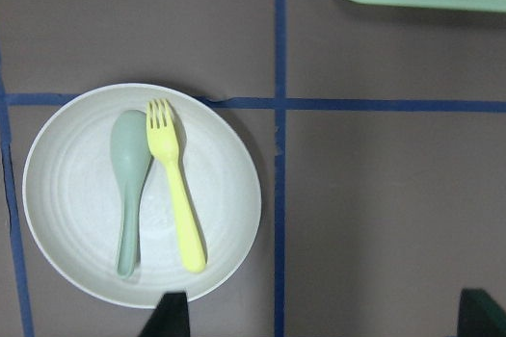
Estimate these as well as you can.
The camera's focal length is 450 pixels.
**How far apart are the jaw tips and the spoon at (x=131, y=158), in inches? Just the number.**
10.9

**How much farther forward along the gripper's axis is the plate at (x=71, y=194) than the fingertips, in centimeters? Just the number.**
24.2

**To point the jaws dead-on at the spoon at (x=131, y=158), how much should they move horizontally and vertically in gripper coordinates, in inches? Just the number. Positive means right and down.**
[-6.0, -0.8]

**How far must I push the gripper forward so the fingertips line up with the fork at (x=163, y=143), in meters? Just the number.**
0.229

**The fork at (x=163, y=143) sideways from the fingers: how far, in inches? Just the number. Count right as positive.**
-4.9

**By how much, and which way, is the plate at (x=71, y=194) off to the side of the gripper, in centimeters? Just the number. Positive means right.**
-21.2

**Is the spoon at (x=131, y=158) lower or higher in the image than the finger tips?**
higher

